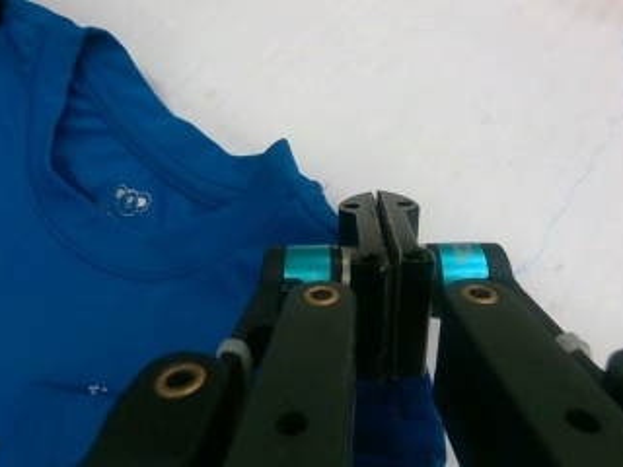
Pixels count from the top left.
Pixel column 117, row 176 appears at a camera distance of 17 cm.
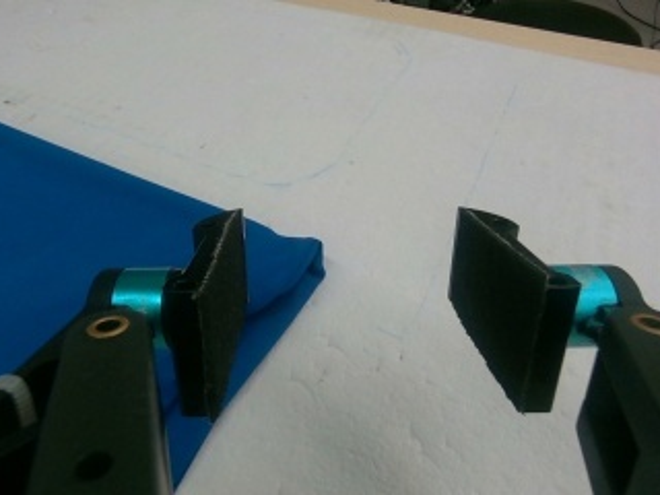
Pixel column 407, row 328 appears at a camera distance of 18 cm.
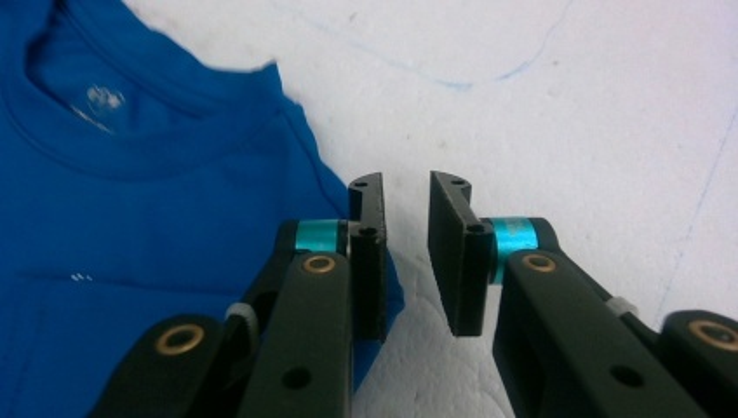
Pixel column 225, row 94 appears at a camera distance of 14 cm.
